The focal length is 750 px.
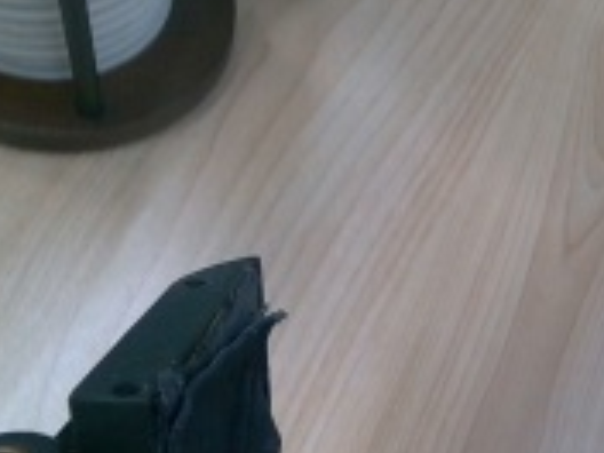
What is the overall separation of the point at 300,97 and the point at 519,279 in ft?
0.326

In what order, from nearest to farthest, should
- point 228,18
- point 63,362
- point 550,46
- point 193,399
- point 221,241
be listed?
point 193,399, point 63,362, point 221,241, point 228,18, point 550,46

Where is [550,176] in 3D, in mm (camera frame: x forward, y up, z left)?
(268, 19, -92)

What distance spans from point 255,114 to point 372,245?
0.198ft

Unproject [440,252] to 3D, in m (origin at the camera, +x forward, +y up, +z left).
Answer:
(0.248, -0.009, -0.047)

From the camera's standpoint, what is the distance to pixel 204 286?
0.315ft

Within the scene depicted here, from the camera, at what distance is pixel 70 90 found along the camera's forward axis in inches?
9.57

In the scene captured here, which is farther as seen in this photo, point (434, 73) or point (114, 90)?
point (434, 73)

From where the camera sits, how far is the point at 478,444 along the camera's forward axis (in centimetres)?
21.8

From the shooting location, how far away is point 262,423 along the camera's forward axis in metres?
0.101

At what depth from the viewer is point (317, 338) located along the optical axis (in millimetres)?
229

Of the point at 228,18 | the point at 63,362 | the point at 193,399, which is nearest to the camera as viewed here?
the point at 193,399

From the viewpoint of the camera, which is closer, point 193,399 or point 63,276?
point 193,399

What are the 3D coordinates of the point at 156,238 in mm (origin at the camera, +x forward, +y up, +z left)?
(238, -4, 43)

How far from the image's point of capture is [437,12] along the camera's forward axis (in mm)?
298

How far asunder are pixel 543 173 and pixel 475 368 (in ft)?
0.273

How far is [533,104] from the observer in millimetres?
283

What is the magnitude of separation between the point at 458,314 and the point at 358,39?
0.367 feet

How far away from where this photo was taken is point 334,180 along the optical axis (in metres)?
0.256

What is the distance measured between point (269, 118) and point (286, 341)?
3.16 inches

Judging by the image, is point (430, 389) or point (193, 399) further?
point (430, 389)

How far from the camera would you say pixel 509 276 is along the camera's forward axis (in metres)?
0.247

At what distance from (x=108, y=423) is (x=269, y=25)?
0.230 metres
